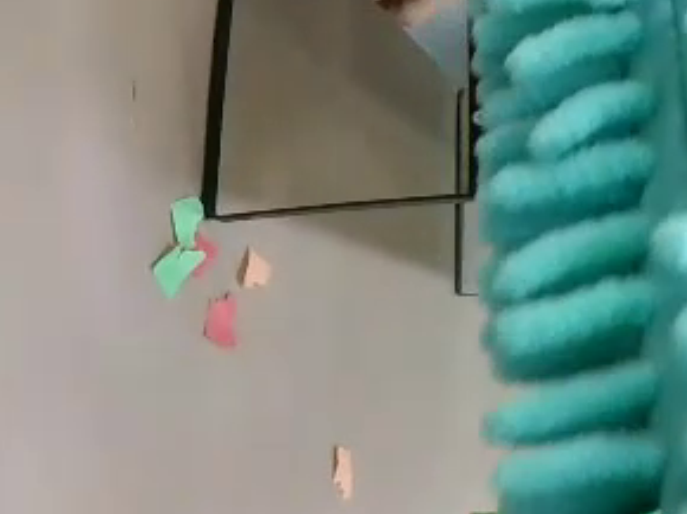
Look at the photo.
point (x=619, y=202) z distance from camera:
11 centimetres
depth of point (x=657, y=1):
11 centimetres
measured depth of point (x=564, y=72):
12 centimetres
